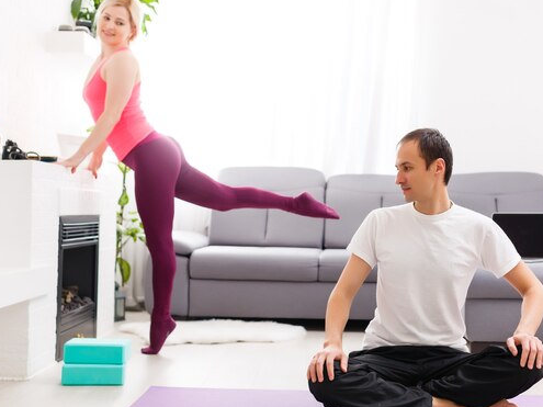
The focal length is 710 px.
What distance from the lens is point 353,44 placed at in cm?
502

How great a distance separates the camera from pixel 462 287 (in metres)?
2.19

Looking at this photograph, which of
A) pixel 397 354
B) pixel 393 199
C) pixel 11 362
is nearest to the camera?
pixel 397 354

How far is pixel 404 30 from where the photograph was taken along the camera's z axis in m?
4.99

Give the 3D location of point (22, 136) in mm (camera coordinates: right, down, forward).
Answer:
(-1293, -348, 3728)

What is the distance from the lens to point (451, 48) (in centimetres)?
501

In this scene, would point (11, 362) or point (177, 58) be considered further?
point (177, 58)

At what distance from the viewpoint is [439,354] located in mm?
2167

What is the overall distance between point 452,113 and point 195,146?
185 centimetres

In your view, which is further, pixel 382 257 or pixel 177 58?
pixel 177 58

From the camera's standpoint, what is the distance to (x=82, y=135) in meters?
4.30

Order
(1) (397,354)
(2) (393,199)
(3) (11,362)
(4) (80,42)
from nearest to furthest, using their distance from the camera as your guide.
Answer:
(1) (397,354) → (3) (11,362) → (4) (80,42) → (2) (393,199)

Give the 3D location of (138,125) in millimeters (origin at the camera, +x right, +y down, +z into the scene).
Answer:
(-616, -362, 3311)

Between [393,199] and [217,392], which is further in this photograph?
[393,199]

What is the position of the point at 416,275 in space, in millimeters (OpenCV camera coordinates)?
(450, 225, 2184)

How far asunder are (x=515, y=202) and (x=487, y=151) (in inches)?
22.8

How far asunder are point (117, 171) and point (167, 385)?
2.32 meters

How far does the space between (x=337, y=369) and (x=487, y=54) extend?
3.57 m

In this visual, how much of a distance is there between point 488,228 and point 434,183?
0.23 meters

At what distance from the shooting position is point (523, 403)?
94.4 inches

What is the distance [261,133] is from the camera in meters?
5.07

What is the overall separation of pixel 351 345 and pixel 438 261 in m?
1.51

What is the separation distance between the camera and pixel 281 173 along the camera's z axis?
482 centimetres
